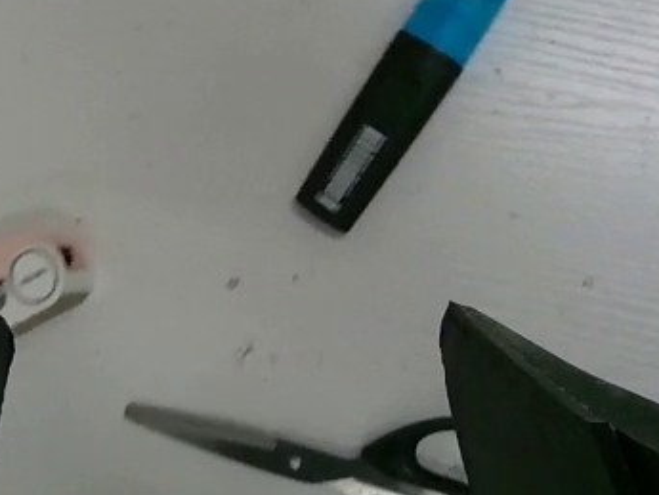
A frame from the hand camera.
Would the gripper still be short of the blue-capped highlighter near 400,123 after advancing 80 mm in the direction it points? (yes/no)
=> Yes.
How should I move, left or right, to get my gripper in line with the blue-capped highlighter near 400,123? Tell me briefly.
=> Right, no doubt.
Are the gripper fingertips closer than 100 mm to the small beige-silver stapler near 18,278? (yes/no)
=> No.
